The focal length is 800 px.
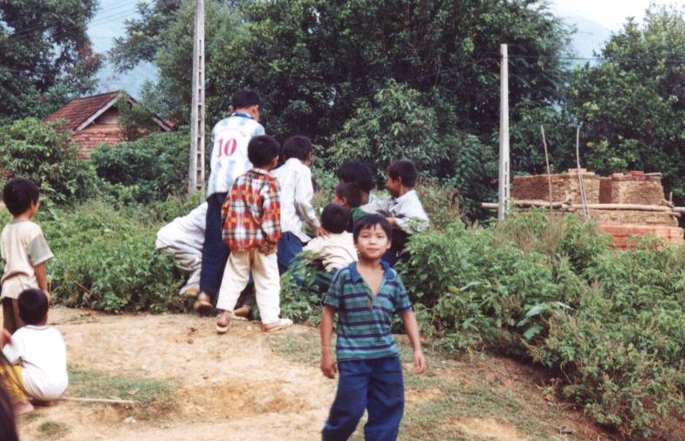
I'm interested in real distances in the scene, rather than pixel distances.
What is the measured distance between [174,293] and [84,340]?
1.30m

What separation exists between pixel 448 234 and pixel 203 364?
2758 millimetres

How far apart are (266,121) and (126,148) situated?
157 inches

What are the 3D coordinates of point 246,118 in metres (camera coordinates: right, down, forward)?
(-0.83, -0.89, 6.94)

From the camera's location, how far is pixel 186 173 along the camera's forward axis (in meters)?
22.6

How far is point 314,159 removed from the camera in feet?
69.1

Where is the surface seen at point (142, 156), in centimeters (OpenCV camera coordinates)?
(-556, -178, 2222)

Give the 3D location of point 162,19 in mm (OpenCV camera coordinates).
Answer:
(-8143, -9111, 36227)

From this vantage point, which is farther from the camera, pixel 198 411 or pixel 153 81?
pixel 153 81

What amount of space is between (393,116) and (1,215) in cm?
1103

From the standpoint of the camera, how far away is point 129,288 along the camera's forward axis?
25.3 ft

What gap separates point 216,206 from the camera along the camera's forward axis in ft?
22.5

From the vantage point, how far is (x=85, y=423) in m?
4.99

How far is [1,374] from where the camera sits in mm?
1374

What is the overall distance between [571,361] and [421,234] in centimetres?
171

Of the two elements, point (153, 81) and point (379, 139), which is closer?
point (379, 139)

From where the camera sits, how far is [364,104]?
860 inches

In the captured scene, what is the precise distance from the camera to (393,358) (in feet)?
13.1

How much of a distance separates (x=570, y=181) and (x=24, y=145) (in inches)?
433

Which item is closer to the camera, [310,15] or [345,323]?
[345,323]

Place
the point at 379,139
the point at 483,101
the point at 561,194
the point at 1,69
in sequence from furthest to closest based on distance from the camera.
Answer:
the point at 1,69, the point at 483,101, the point at 379,139, the point at 561,194

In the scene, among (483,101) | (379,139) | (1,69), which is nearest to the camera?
(379,139)

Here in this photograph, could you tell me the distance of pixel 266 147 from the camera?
6.43 meters
